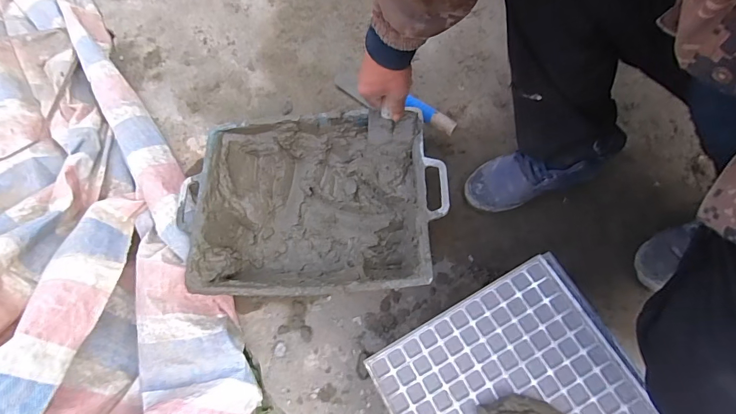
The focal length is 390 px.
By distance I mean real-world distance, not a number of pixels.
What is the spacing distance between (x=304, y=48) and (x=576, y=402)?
0.867 m

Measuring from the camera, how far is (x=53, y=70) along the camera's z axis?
91.6 cm

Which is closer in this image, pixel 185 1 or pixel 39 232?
pixel 39 232

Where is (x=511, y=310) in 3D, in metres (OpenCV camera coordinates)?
(0.202, 0.145, 0.542)

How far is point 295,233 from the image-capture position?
2.495 ft

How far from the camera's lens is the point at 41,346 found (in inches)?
21.48

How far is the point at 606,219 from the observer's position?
0.730 metres

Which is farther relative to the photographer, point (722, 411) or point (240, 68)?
point (240, 68)

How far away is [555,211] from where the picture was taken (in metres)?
0.739

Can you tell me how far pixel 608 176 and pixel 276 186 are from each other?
65.4cm

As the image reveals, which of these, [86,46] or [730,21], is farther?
[86,46]

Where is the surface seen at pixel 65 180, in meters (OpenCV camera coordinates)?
(-0.573, -0.049, 0.731)

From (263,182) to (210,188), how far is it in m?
0.107

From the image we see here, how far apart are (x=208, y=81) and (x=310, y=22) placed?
0.288 metres

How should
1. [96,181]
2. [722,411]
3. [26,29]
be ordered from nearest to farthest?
[722,411]
[96,181]
[26,29]

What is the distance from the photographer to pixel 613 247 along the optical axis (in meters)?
0.699

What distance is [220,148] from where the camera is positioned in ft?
2.482

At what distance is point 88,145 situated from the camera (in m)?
0.810

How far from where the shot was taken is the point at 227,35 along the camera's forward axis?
0.960m

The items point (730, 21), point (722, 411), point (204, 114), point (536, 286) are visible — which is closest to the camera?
point (730, 21)

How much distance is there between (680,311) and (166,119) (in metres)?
0.979

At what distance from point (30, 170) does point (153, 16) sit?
0.489 meters

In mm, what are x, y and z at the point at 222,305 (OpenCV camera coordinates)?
(-266, 180, 706)
